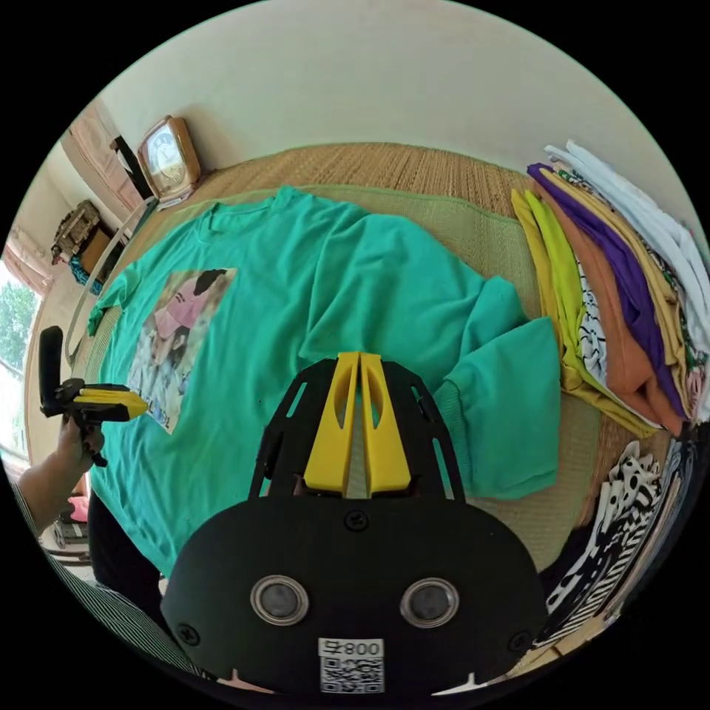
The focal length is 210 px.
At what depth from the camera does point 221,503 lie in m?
0.186

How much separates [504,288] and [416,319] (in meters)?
0.103

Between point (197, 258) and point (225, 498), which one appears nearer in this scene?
point (225, 498)

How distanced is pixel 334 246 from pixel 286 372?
18.1 cm

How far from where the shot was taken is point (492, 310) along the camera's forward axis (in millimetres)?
177

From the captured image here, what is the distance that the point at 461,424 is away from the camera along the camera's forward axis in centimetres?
14.8

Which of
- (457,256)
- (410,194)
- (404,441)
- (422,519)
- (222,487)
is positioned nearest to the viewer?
(422,519)

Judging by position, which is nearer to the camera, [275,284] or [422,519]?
[422,519]

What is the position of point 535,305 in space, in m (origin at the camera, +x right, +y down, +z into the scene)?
(0.237, -0.074, 0.209)

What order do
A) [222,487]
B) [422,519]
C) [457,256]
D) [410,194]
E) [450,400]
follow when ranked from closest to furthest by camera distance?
[422,519], [450,400], [222,487], [457,256], [410,194]

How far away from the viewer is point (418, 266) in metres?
0.235

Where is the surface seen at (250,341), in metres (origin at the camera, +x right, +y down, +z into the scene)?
(-0.136, -0.025, 0.240)

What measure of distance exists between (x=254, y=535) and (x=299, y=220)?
387 millimetres

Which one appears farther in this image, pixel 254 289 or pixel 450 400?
pixel 254 289

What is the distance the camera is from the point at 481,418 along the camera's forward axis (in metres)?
0.142

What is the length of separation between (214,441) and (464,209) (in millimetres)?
504

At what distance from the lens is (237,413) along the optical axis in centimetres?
21.7

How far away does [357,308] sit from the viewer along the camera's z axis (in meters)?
0.231

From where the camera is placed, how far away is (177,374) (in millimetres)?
245

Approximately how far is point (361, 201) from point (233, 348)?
31.9cm

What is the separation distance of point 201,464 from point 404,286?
34.0 cm

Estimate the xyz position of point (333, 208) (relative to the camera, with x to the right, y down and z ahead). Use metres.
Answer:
(-0.041, -0.252, 0.288)

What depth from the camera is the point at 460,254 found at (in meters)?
0.240
